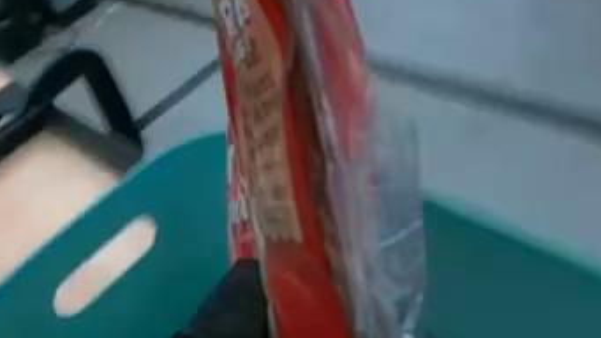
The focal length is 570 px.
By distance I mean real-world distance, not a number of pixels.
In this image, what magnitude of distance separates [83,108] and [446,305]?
38.8cm

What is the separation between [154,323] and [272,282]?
0.733ft

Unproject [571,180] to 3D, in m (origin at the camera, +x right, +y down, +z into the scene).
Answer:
(0.608, 0.027, 1.400)

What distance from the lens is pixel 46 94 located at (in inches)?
19.37

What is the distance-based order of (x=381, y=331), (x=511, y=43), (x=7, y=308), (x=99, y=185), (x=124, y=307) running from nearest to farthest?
(x=381, y=331)
(x=7, y=308)
(x=124, y=307)
(x=99, y=185)
(x=511, y=43)

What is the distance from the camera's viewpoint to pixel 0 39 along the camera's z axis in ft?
7.361

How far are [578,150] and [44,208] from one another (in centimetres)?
134.6

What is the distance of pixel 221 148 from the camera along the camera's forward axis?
268mm

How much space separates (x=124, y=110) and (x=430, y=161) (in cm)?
109.3

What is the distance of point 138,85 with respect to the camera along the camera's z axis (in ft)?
6.380

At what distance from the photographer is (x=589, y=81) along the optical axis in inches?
63.99

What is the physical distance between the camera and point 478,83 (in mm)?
1699

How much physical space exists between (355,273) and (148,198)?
0.203 m

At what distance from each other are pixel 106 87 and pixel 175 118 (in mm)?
1268

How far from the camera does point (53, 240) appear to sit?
9.02 inches

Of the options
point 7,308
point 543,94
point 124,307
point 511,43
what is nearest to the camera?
point 7,308

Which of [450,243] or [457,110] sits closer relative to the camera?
[450,243]

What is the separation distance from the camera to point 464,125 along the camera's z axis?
1.579 metres

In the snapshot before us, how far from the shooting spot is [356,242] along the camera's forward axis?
6.9 cm

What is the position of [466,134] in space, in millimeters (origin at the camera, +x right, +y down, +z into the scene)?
(419, -88, 1556)

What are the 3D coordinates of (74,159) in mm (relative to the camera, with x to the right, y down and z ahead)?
(-190, -8, 458)

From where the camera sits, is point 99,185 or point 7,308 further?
point 99,185

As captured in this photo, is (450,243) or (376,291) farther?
(450,243)
